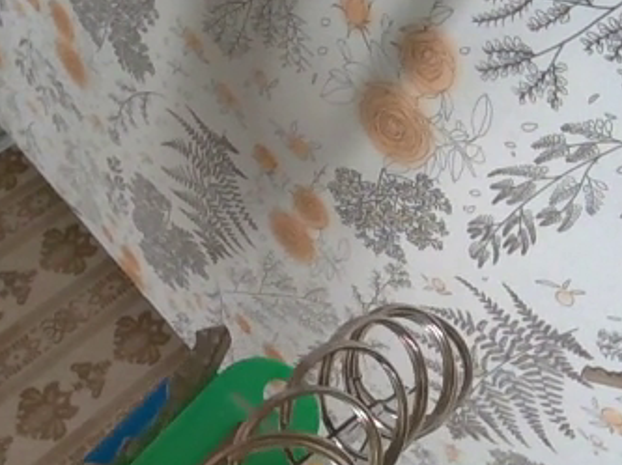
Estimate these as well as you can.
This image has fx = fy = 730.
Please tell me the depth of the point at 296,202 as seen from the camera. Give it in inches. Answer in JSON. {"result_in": 17.1}
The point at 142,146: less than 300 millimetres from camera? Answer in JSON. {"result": false}
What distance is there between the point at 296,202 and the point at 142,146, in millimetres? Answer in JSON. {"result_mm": 175}
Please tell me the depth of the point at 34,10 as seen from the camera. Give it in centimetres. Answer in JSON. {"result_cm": 55.3}
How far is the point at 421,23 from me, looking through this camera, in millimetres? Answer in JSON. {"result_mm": 289}
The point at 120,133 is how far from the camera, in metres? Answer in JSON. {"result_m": 0.570}
